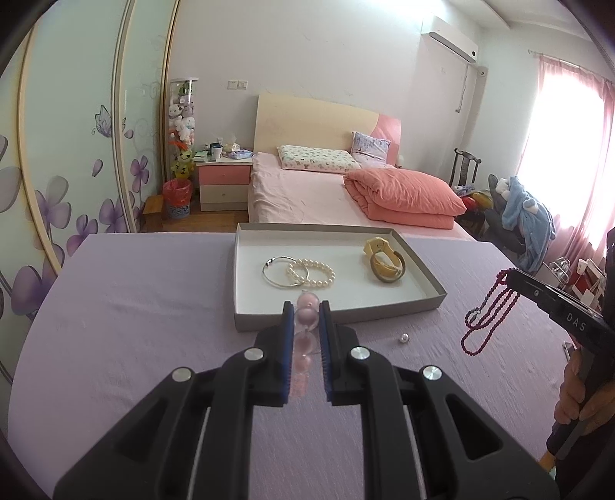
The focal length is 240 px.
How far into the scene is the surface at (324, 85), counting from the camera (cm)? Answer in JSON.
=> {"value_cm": 181.8}
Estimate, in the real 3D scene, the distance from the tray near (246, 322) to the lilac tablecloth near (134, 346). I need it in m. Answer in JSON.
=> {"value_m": 0.153}
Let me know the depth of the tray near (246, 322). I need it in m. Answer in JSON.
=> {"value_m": 0.264}
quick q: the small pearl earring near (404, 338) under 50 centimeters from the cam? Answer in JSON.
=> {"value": true}
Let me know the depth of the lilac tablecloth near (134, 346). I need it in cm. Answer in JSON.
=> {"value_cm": 21.7}
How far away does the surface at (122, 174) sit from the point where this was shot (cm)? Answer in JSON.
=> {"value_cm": 109.0}
